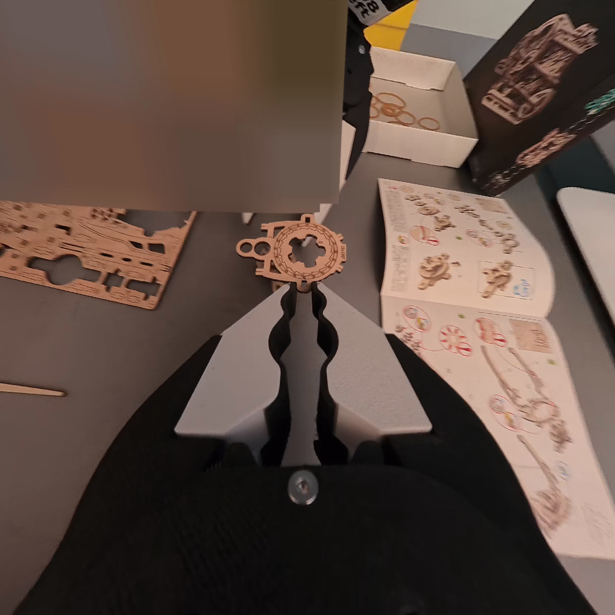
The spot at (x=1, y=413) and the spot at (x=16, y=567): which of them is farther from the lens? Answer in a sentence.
My answer is the spot at (x=1, y=413).
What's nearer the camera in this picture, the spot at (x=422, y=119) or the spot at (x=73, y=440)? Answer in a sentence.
The spot at (x=73, y=440) is nearer.
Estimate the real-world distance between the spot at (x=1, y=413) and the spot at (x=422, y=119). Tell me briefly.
Straight line: 48.8 cm.
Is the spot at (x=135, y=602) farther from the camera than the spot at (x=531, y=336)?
no
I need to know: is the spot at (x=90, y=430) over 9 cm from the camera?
yes
